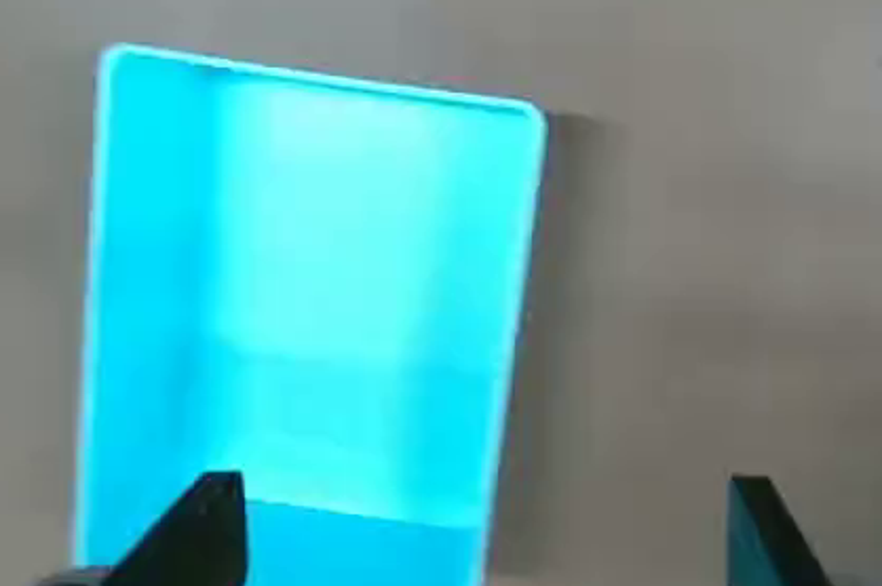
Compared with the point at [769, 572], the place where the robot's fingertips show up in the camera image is higher.
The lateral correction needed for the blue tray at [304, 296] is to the left.
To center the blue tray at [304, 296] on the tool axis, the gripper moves 157 mm to the left and 52 mm down.
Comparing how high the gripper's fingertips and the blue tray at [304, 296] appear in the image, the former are lower.
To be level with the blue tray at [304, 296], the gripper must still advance 402 mm.
